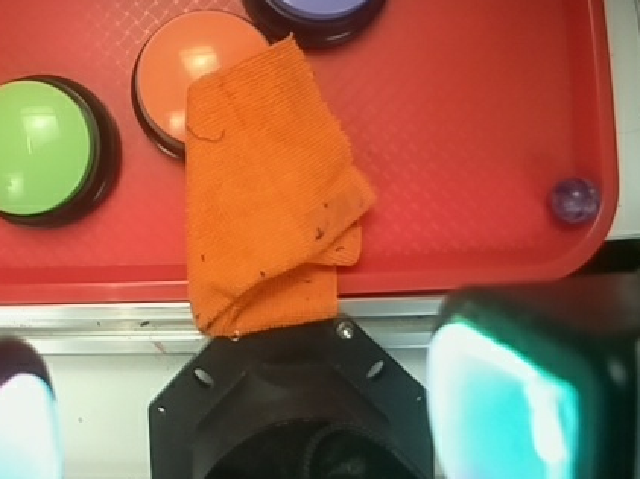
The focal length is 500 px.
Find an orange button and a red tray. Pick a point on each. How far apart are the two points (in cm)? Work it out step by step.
Orange button: pixel (184, 69), depth ≈ 25.6 cm
Red tray: pixel (470, 122), depth ≈ 29.3 cm
Difference across the image ≈ 16.5 cm
Depth difference = 29.3 - 25.6 = 3.7 cm
Straight-line distance = √(difference across the image² + depth difference²) = √(16.5² + 3.7²) = 16.9 cm
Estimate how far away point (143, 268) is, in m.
0.285
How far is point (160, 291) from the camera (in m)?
0.275
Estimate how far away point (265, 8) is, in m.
0.270
